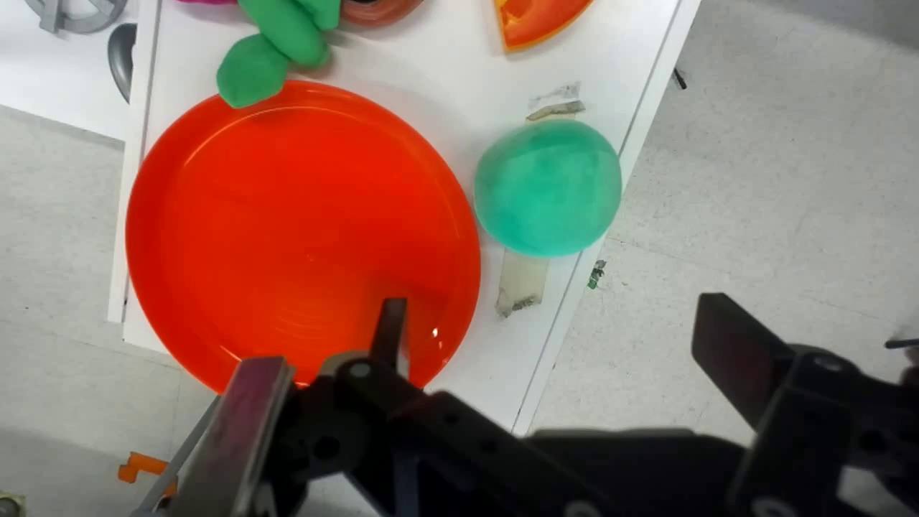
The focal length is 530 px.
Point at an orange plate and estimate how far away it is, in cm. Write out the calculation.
Position in the image: (301, 216)
Edges: (126, 241), (475, 229)
Span in pixels = √((475 - 126)² + (241 - 229)²) = 349 px
Real span ≈ 18.4 cm
Depth = focal length × real span / span in pixels = 530 × 18.4 / 349 = 27.9 cm
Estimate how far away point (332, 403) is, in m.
0.112
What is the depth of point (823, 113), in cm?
103.6
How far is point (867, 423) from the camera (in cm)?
10.8
